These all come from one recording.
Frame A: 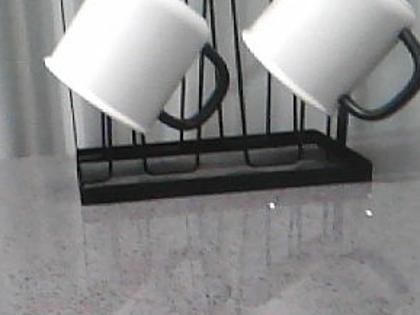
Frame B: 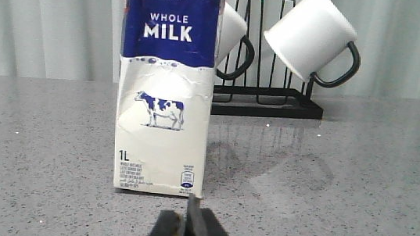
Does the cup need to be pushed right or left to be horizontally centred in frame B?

Left.

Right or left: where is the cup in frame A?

Left.

